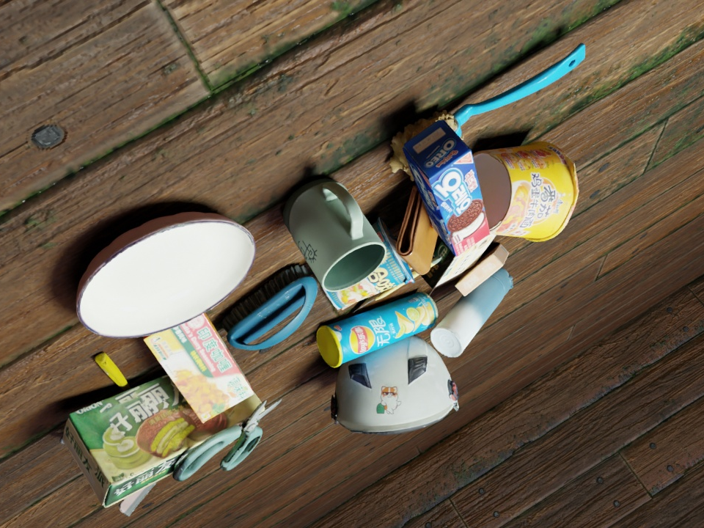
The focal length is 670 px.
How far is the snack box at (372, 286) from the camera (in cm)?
100.6
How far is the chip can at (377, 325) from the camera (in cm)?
114.8
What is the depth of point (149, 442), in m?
0.875
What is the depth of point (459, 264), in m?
1.038
